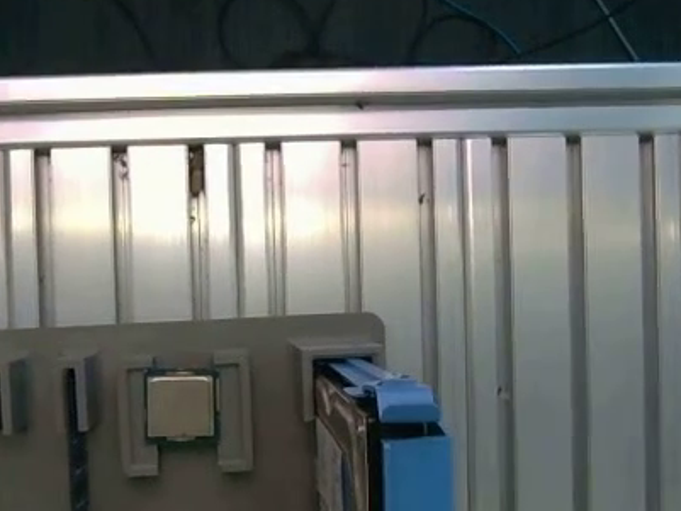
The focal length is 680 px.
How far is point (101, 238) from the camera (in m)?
0.351
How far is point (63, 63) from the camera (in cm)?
118.0
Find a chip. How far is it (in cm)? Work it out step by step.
Position in the image: (179, 404)
Edges: (146, 406), (214, 406)
Span in pixels = 214 - 146 = 68 px
Actual span ~ 3.3 cm
Distance = focal length * actual span / span in pixels = 680 * 3.3 / 68 = 33.0 cm
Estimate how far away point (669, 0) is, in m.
1.209
